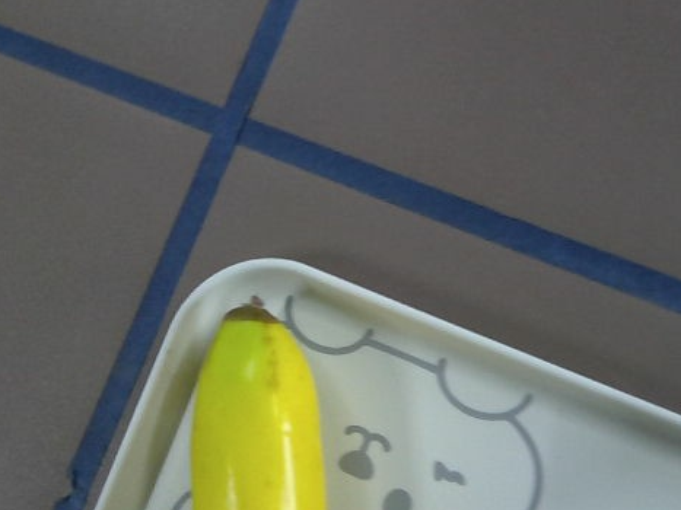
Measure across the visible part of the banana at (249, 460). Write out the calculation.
Real size ≈ 3.7 cm
Opposite edges: (191, 460), (323, 460)
Size in pixels = 323 - 191 = 132 px
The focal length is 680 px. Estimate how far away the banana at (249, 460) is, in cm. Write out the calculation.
Distance = focal length × real size / size in pixels = 680 × 3.7 / 132 = 19.1 cm
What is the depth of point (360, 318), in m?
0.220
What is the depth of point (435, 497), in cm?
21.3
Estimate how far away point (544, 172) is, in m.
0.218
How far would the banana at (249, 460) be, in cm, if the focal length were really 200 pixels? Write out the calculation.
Distance = focal length × real size / size in pixels = 200 × 3.7 / 132 = 5.6 cm
